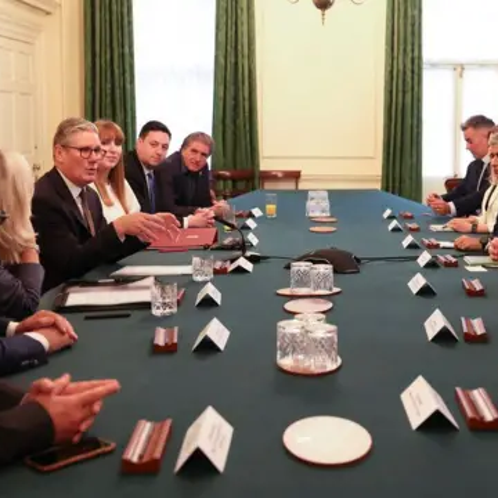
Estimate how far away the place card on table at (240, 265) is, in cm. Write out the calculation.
Edges: (227, 267), (253, 267)
Physical span ≈ 9.8 cm
Span in the image = 253 − 227 = 26 px
Focal length ≈ 770 px
Depth = focal length × physical span ÷ span in the image = 770 × 9.8 ÷ 26 = 290.2 cm
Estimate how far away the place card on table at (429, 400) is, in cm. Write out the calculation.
Edges: (421, 375), (455, 429)
Physical span ≈ 11.8 cm
Span in the image = √((455 − 421)² + (429 − 375)²) = 64 px
Depth = focal length × physical span ÷ span in the image = 770 × 11.8 ÷ 64 = 142.0 cm
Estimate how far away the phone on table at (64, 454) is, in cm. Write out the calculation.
Edges: (30, 467), (111, 441)
Physical span ≈ 13.6 cm
Span in the image = √((111 − 30)² + (467 − 441)²) = 85 px
Depth = focal length × physical span ÷ span in the image = 770 × 13.6 ÷ 85 = 123.2 cm
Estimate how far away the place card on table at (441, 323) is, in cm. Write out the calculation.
Edges: (425, 334), (456, 334)
Physical span ≈ 8.0 cm
Span in the image = 456 − 425 = 31 px
Depth = focal length × physical span ÷ span in the image = 770 × 8.0 ÷ 31 = 198.7 cm
